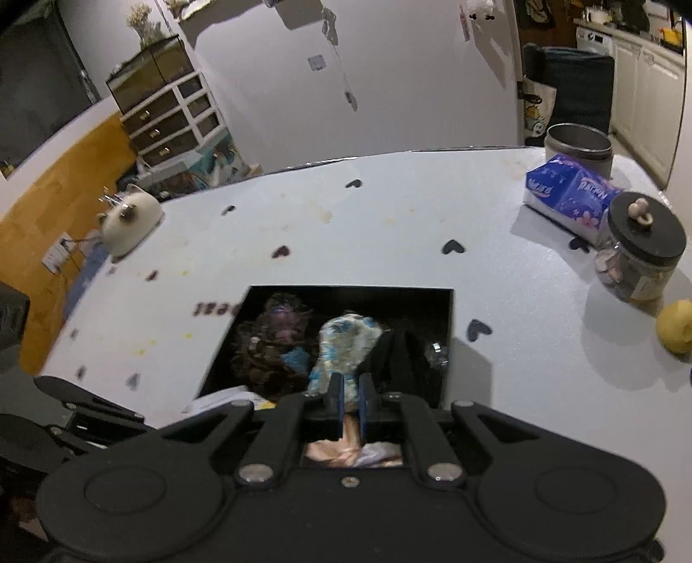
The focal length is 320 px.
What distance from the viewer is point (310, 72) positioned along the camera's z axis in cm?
93.3

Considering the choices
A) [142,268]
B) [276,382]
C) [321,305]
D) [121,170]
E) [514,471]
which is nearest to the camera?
[514,471]

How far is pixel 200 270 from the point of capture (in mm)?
486

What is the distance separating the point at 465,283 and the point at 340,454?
21.6 centimetres

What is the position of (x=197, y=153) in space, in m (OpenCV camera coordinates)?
(-0.587, -0.553, 1.023)

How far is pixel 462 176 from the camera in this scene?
17.54 inches

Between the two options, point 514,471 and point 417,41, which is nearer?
point 514,471

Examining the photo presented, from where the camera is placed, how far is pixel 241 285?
1.405ft

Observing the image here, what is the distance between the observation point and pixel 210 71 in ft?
3.11

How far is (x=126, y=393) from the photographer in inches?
14.33

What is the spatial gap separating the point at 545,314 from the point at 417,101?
978mm

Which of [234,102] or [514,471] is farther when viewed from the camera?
[234,102]

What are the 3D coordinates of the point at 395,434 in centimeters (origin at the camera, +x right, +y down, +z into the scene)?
(1.2, 3.9, 8.7)

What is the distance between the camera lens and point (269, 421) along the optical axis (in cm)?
7.8

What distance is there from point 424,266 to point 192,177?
1.04 metres

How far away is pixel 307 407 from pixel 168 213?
31.21 inches

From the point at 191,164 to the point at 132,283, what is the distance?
2.226 ft

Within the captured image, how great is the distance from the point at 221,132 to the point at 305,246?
1.04 metres

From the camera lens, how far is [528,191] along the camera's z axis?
0.35 m

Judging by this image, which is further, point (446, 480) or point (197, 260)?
point (197, 260)

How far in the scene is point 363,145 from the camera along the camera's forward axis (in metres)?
1.14

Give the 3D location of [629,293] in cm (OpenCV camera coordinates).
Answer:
(28.5, -0.7, 23.9)

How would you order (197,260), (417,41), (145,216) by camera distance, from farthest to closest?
(417,41), (145,216), (197,260)
